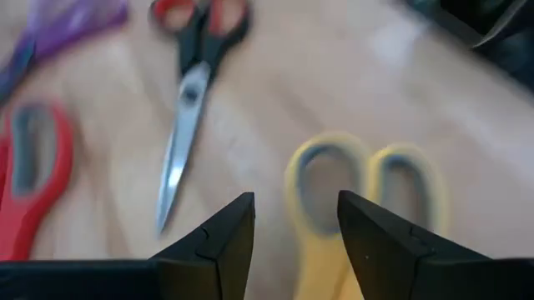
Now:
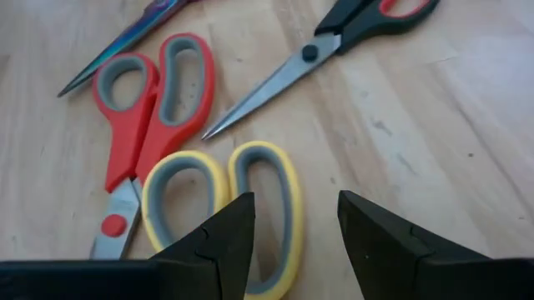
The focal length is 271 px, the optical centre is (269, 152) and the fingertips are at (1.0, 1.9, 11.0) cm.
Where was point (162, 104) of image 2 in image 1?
[13, 179]
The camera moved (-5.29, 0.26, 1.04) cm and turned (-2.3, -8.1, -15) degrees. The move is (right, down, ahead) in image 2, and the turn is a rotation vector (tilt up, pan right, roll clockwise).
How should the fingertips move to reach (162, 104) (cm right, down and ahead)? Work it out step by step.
Match in image 1: (13, 179)
Lens distortion: small
With the camera's turn undone = (13, 179) rotated by (2.3, 8.1, 15) degrees = (80, 111)
Shift in x = 80 - 162 = -82 px
Pixels from centre = 80 - 269 = -189 px
Depth = (focal length * move right - pixels from centre * move ahead) / shift = (271 * (-5.29) - (-189) * 1.04) / (-82) = (-1433.59 - (-196.56)) / (-82) = -1237.03 / (-82) = 15.1 cm
Right of the camera = (x - centre x) * depth / focal length = (162 - 269) * 15.1 / 271 = -6.0 cm
Down from the camera = (y - centre y) * depth / focal length = (104 - 152) * 15.1 / 271 = -2.7 cm
Offset = (right, down, depth) - fingertips = (-6.0, -2.7, 15.1) - (1.0, 1.9, 11.0) = (-7.0, -4.6, 4.1) cm
Between the fingers? no
